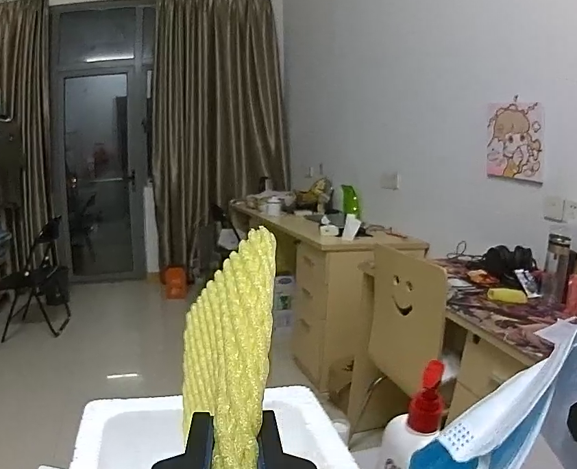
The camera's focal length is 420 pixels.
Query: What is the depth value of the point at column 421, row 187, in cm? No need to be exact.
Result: 206 cm
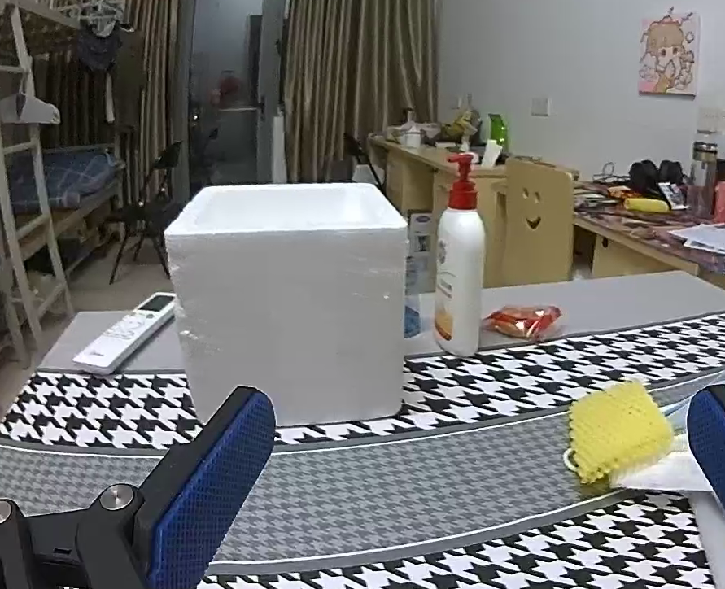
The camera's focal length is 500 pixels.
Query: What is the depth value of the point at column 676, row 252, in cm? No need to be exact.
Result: 83 cm
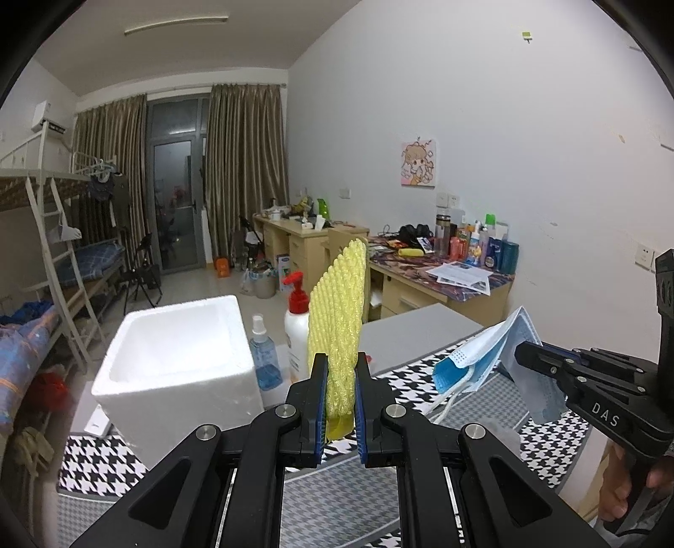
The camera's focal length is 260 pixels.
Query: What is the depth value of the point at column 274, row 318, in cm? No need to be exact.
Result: 218 cm
